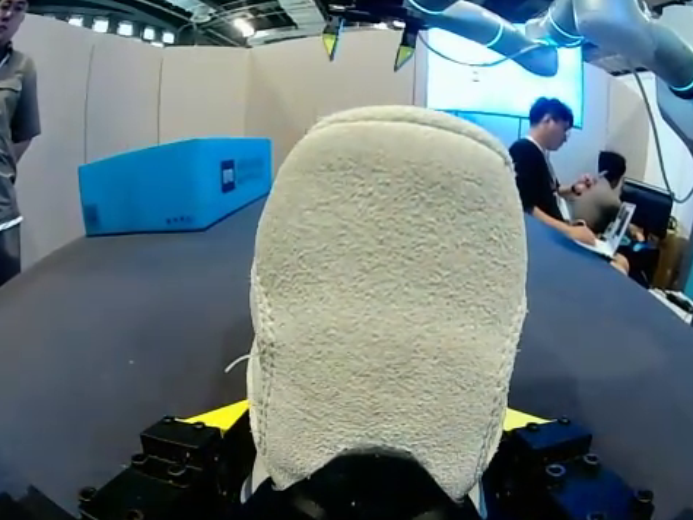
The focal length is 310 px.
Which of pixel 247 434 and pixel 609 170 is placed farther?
pixel 609 170

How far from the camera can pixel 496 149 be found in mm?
49

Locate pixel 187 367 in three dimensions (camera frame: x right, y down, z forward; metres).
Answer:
(-0.097, 0.062, 0.160)

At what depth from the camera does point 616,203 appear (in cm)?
134.1

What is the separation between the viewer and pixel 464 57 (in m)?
1.610

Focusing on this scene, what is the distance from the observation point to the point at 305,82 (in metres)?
2.261

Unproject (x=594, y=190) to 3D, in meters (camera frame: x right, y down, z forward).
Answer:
(1.442, -0.453, 1.355)

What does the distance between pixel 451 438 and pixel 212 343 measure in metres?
0.173

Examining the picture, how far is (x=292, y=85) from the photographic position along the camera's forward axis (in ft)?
7.558

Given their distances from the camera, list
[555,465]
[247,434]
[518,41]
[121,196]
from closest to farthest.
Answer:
[555,465]
[247,434]
[121,196]
[518,41]

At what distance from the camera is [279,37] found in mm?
3147

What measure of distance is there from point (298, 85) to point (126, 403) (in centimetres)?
267.8

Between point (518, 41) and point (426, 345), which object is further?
point (518, 41)

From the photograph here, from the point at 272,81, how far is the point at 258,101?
0.220m

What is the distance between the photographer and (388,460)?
48 mm

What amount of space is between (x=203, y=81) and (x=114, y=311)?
2726mm

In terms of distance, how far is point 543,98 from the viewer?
1.174m

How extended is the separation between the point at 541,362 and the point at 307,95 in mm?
2604

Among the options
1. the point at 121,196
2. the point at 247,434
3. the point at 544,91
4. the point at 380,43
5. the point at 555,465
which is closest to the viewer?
the point at 555,465

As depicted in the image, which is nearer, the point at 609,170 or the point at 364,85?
the point at 609,170

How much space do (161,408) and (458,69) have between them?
2.212m

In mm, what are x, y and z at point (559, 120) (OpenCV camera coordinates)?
(1011, -713, 1129)

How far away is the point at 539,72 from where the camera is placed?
1.925 ft
